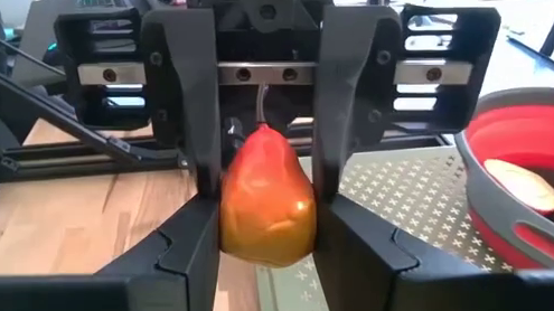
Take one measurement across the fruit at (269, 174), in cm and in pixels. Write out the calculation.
Actual span ≈ 2.2 cm
Edge pixels: (224, 174), (306, 174)
Span in pixels = 306 − 224 = 82 px
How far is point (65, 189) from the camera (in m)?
0.566
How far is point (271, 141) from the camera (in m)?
0.100
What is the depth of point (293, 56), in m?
0.161
